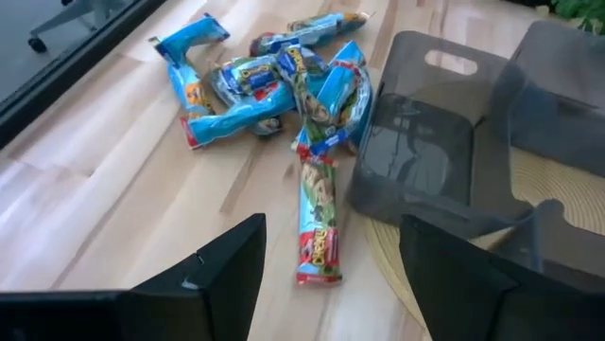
To bring the fingertips to the Granola Bars seen at (x=274, y=80), the gripper must move 2 inches to the left, 1 inch up and 10 inches forward.
Distance from the fingertips to the trays seen at (x=444, y=142): 11 inches.
